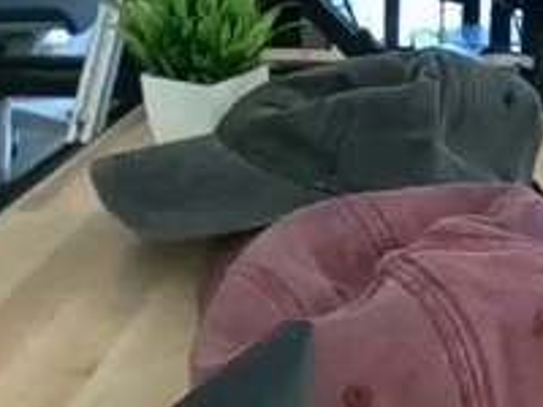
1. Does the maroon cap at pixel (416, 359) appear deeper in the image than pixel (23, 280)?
no
